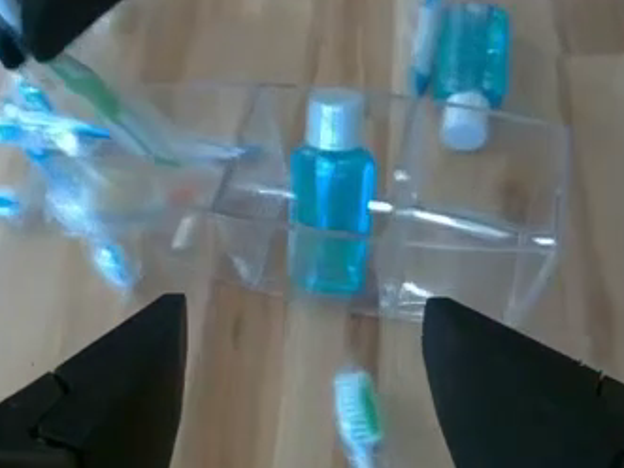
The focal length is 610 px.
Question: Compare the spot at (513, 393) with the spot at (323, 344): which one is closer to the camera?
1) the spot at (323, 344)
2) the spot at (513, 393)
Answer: 2

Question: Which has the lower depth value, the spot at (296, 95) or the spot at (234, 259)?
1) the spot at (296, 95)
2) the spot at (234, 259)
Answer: 2

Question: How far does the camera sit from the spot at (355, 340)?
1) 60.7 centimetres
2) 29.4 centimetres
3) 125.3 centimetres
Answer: 2

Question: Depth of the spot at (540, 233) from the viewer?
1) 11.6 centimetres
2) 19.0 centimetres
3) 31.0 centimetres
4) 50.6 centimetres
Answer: 3

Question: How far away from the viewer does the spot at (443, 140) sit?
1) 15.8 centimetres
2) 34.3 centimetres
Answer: 2

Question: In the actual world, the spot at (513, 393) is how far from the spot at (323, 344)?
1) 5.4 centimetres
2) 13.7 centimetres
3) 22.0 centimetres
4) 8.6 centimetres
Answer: 3

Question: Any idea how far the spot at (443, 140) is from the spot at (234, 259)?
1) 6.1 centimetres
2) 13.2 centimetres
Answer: 2

